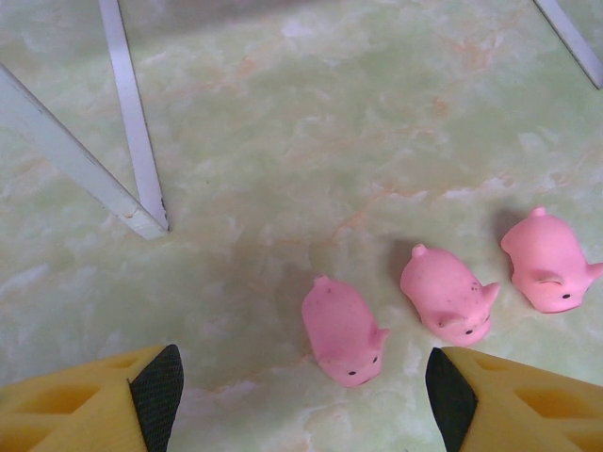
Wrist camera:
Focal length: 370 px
So if I just push forward from here, do I pass within 1 inch of the pink pig at column 346, row 336? Return a boolean.
False
To get the tool pointing straight at the white leg at column 24, row 113, which way do I go and by how much? No need to be exact. Don't use digits.
Three inches to the left and two inches up.
Depth to the white leg at column 24, row 113, please. No need to be exact. Don't use digits.
Four inches.
